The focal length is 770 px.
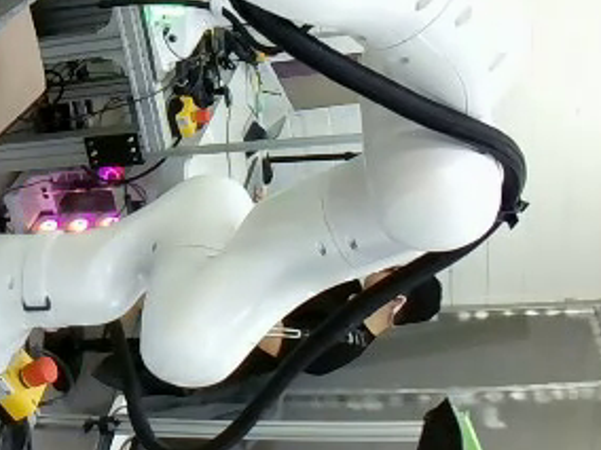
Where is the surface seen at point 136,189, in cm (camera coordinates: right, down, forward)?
(-50.4, -11.2, 233.6)

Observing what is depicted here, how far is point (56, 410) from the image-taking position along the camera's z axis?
3.955ft

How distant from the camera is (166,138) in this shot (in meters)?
1.905

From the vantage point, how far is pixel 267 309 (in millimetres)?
734

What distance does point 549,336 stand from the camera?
3833 mm

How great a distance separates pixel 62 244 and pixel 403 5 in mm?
544

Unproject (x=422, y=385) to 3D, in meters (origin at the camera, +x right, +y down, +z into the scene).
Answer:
(0.606, 0.772, 3.661)

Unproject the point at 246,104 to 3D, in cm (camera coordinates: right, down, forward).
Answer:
(-17.3, -39.9, 251.9)

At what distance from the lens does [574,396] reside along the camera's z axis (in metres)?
3.501

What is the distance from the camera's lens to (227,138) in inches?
89.82

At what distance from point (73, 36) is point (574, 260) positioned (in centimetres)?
284.8

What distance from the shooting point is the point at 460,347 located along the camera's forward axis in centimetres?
384.5

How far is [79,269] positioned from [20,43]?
27.9 centimetres

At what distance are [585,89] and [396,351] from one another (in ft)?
5.216

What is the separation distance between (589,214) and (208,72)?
7.525 feet

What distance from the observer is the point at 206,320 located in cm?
73.4

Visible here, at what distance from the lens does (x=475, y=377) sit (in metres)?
3.674
